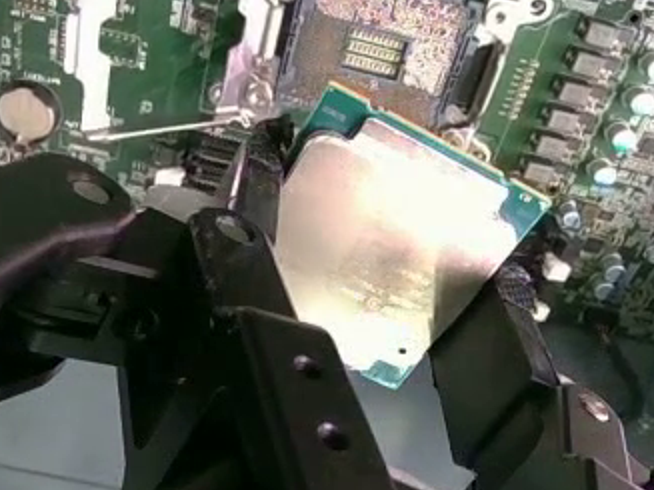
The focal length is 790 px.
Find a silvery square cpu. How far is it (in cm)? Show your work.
Location: (397, 249)
Edge pixels: (280, 189), (473, 297)
Apparent span = sqrt((473 - 280)^2 + (297 - 189)^2) = 221 px
Actual span: about 4.1 cm
Depth = focal length * actual span / apparent span = 790 * 4.1 / 221 = 14.7 cm
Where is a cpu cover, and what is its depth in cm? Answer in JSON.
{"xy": [167, 33], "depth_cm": 26.5}
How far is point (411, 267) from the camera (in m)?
0.145
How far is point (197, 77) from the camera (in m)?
0.274
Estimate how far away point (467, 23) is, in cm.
25.8
